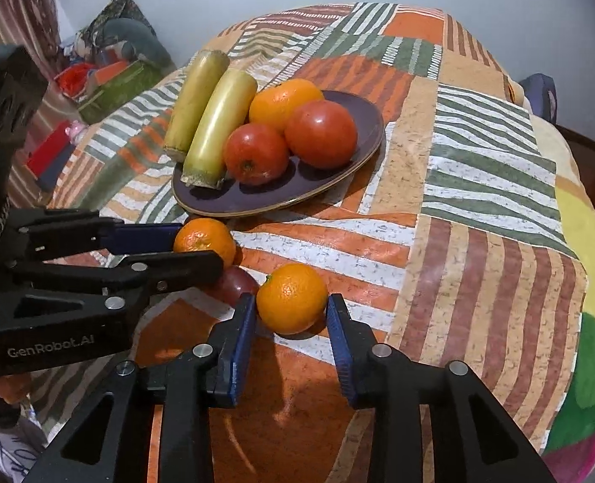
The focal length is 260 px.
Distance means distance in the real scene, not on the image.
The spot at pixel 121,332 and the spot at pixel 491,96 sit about 38 centimeters from each other.
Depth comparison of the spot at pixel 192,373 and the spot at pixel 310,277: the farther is the spot at pixel 310,277.
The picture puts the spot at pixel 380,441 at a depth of 5 centimeters.
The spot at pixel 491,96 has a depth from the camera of 21 centimeters.
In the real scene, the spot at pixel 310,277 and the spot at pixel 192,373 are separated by 6 centimeters, point to point.
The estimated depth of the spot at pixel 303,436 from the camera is 9 centimeters.
